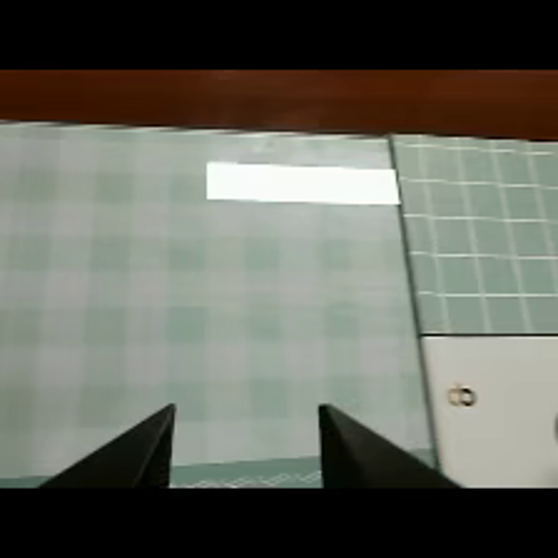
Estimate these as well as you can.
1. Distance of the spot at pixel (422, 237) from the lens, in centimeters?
66.9 cm
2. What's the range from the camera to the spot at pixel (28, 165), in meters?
0.621 m
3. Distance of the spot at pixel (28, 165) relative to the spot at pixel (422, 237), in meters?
0.451 m
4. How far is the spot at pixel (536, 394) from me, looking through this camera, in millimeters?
613 mm
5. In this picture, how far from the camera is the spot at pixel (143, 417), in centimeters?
53.9 cm
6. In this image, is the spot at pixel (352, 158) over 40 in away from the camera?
no
